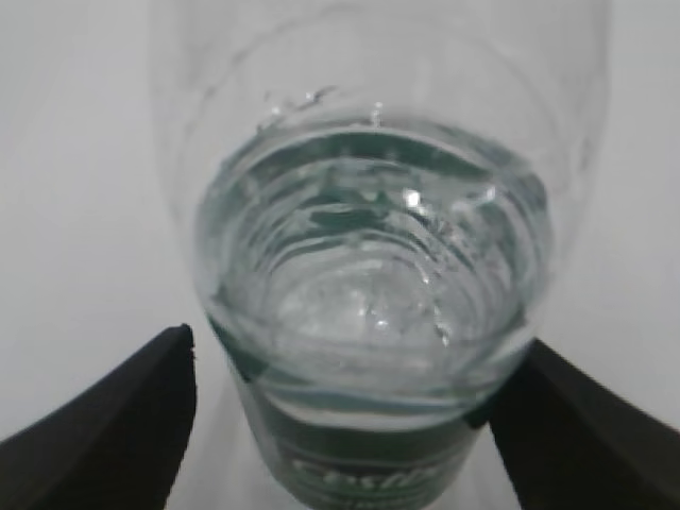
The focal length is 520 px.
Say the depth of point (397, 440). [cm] 8.0 cm
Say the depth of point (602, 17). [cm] 30.3 cm
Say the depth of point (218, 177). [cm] 22.5 cm
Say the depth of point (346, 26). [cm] 30.6 cm
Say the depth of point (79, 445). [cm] 7.3 cm
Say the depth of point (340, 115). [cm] 25.2 cm
